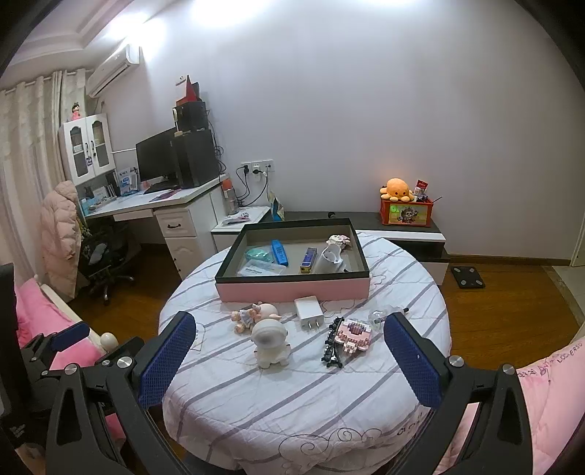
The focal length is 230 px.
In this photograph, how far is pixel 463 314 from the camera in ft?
3.453

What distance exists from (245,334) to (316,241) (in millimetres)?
317

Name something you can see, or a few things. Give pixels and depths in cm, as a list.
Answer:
- monitor (158, 161): 148.7 cm
- white desk (153, 205): 123.8 cm

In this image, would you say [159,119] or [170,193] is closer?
[170,193]

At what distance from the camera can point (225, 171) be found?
5.270 ft

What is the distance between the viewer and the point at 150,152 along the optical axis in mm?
1463

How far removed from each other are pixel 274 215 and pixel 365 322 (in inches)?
44.92

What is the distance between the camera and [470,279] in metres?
1.267

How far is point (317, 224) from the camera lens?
1.889ft

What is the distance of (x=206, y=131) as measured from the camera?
133.0cm

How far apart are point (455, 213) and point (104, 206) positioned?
3052mm

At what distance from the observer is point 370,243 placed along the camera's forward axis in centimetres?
54.1

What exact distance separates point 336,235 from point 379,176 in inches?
40.31

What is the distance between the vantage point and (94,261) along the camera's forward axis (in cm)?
136.6

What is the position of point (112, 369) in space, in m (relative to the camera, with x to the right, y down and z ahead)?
(-0.064, 0.043, 0.054)

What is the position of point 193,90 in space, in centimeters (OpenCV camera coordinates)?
(-63.4, -106.8, 112.8)

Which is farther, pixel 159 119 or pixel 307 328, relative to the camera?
pixel 159 119
